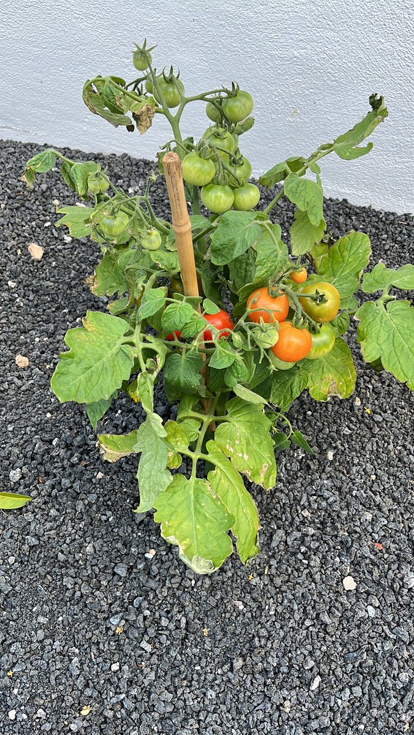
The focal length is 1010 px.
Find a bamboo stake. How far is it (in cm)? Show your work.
Position in the image: (180, 221)
Edge pixels: (170, 150), (192, 294)
Size in pixels = sqrt((192 - 170)^2 + (294 - 150)^2) = 146 px
Real size ≈ 14.2 cm
Distance from the camera = focal length * real size / size in pixels = 1010 * 14.2 / 146 = 98.2 cm
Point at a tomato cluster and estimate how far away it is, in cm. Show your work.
Position in the image: (222, 158)
Edge pixels: (221, 212), (228, 93)
Size in pixels = sqrt((228 - 221)^2 + (212 - 93)^2) = 119 px
Real size ≈ 12.5 cm
Distance from the camera = focal length * real size / size in pixels = 1010 * 12.5 / 119 = 106.1 cm
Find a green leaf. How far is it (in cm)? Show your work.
Position in the image: (235, 503)
Edge pixels: (212, 441), (255, 555)
Size in pixels = sqrt((255 - 212)^2 + (555 - 441)^2) = 122 px
Real size ≈ 13.2 cm
Distance from the camera = focal length * real size / size in pixels = 1010 * 13.2 / 122 = 109.3 cm
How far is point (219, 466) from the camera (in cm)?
109.4
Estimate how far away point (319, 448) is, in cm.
134.6
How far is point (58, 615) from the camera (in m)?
1.195
